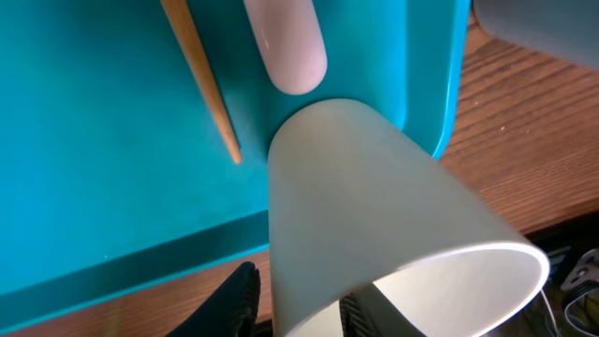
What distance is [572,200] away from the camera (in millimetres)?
230

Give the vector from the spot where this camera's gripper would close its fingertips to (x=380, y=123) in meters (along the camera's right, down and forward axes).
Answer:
(0.030, -0.050, 0.015)

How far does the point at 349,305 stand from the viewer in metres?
0.078

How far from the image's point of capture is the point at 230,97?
0.385ft

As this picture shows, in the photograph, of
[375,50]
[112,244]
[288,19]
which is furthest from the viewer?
[112,244]

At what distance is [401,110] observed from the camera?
13.9cm

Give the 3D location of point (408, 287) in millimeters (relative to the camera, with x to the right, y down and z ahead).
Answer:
(42, 45, 116)

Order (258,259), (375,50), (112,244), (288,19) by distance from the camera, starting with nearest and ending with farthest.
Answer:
(288,19) < (375,50) < (112,244) < (258,259)

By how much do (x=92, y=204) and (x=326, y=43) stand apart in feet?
0.409

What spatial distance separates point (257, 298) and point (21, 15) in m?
0.111

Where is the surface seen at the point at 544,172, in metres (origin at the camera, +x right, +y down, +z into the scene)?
(0.162, 0.002, 0.200)

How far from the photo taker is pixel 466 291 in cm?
10.3

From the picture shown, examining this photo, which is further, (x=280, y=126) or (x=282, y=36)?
(x=280, y=126)

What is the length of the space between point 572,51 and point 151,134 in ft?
0.473

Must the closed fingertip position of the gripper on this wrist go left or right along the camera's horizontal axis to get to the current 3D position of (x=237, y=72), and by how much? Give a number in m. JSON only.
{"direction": "left", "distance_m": 0.022}

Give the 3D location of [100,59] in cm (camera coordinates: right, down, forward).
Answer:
(-6.6, -3.6, 10.0)

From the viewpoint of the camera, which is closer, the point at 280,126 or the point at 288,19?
the point at 288,19

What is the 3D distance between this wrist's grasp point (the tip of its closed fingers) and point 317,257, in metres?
0.031

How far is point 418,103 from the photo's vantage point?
132 mm

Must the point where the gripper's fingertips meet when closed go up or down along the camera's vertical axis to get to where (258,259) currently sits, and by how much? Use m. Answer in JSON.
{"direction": "down", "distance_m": 0.025}

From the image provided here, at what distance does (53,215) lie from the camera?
0.138 metres

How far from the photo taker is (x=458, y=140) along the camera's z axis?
0.543ft

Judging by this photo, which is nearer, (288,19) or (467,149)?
(288,19)

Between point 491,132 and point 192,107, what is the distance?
15.5cm

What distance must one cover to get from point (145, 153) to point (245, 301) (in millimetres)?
81

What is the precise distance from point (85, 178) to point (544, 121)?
0.767ft

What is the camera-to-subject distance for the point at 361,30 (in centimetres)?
11.1
